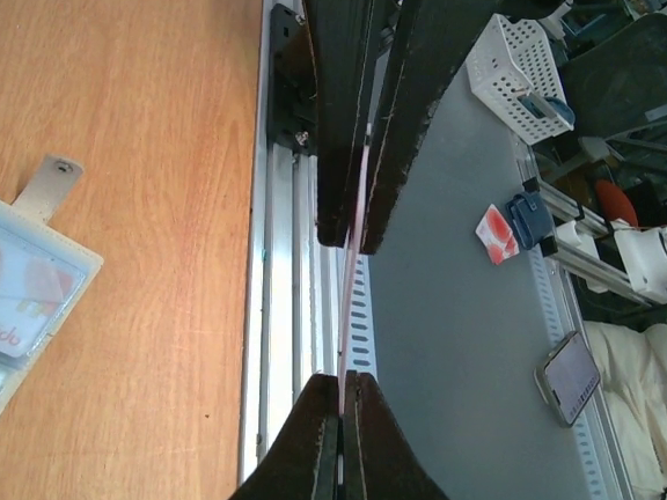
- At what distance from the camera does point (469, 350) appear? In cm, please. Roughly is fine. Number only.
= 51
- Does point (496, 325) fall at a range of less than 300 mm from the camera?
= no
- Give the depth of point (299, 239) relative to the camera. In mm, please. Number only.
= 417
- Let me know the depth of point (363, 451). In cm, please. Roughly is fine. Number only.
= 6
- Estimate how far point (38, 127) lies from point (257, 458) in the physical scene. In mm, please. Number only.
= 274
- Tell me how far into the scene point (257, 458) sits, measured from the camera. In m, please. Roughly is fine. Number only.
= 0.32
